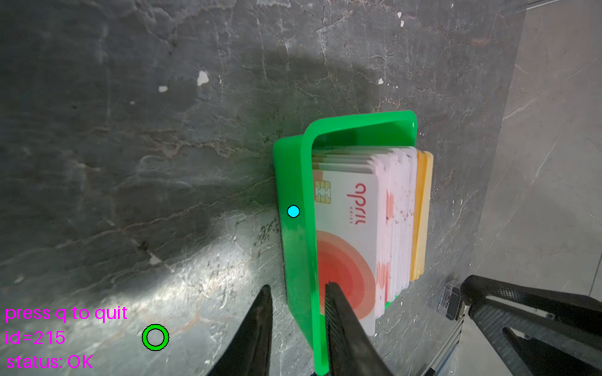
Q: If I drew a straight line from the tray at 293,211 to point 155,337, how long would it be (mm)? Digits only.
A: 85
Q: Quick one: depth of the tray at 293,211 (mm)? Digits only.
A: 105
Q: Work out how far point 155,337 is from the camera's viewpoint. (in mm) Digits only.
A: 99
